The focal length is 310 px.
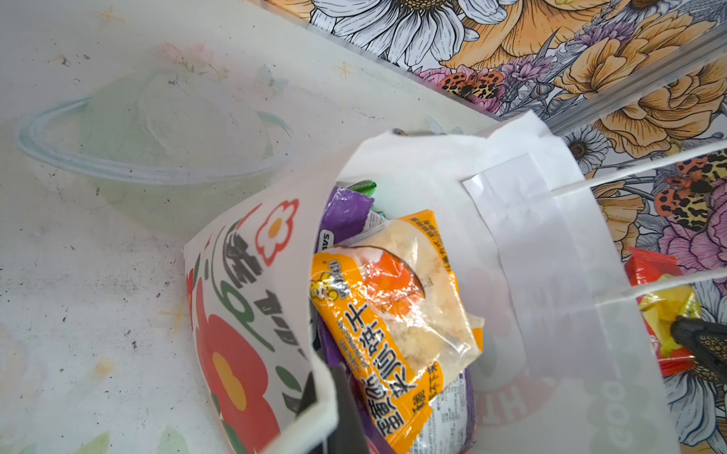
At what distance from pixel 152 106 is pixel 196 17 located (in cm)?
15.1

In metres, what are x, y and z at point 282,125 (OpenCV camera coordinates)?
(-0.113, -0.130, 0.404)

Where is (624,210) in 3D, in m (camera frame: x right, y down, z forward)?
(0.582, -0.038, 0.769)

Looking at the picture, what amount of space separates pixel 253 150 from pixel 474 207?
0.888 feet

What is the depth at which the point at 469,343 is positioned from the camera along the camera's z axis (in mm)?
157

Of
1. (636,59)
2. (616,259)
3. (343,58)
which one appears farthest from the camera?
(636,59)

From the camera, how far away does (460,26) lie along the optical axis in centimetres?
57.5

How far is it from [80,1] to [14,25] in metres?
0.070

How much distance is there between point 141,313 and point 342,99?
15.30 inches

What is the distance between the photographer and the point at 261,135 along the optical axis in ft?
1.249

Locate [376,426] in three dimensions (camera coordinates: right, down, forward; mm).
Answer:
(4, 78, 134)

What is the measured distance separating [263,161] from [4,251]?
24.5 cm

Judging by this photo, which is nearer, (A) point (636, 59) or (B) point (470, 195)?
(B) point (470, 195)

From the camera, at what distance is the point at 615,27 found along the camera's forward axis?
2.054 feet

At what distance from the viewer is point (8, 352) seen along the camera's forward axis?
201 millimetres

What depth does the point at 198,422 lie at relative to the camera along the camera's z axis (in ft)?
0.856

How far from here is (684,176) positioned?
697 millimetres

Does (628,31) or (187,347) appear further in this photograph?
(628,31)

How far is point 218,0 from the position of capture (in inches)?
15.86

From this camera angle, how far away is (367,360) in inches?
5.15

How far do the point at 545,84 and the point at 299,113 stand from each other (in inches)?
24.49

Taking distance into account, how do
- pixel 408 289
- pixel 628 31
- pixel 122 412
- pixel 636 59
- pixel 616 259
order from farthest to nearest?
pixel 636 59
pixel 628 31
pixel 122 412
pixel 616 259
pixel 408 289

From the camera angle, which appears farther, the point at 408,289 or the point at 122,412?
the point at 122,412
